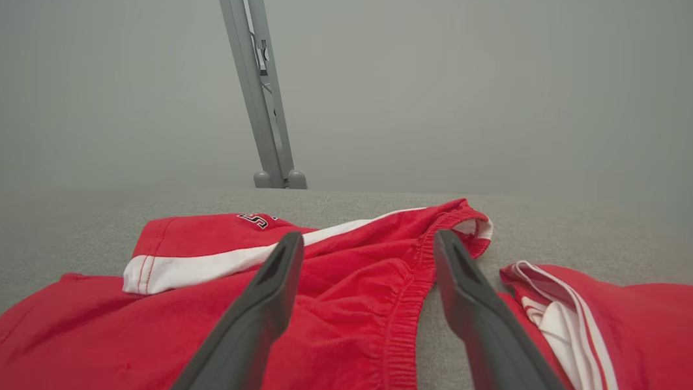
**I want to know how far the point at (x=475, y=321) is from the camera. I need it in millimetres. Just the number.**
70

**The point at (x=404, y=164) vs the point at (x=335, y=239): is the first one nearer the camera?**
no

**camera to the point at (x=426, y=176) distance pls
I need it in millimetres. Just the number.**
648

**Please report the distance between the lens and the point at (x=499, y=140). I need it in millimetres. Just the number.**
576

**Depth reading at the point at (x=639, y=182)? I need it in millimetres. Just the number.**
558

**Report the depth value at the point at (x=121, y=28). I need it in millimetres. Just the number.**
593

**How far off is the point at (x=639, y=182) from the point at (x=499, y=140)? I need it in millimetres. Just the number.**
279

